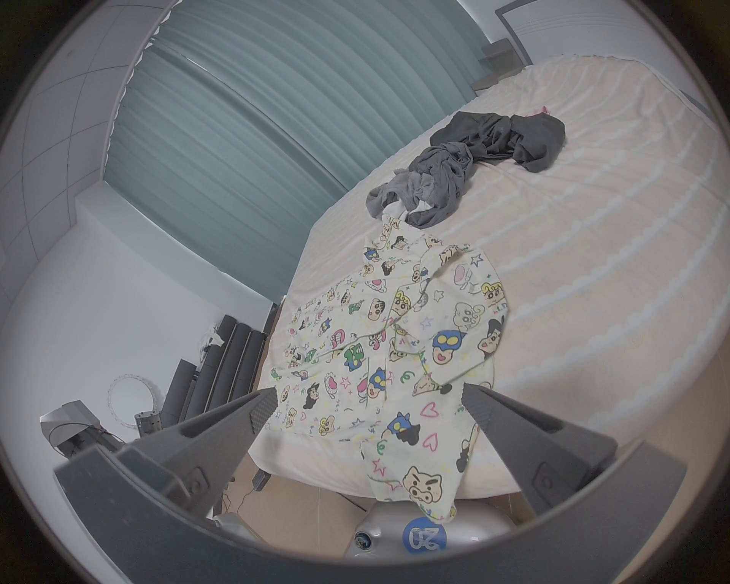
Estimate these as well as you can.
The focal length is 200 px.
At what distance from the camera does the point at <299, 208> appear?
5.3 feet.
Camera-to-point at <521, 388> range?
0.6 feet.
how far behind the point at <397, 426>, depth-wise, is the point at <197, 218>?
4.2 feet.
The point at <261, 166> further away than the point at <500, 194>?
Yes.
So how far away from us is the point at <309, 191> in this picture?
4.9 feet.
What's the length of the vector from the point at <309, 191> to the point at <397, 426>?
5.6 feet.
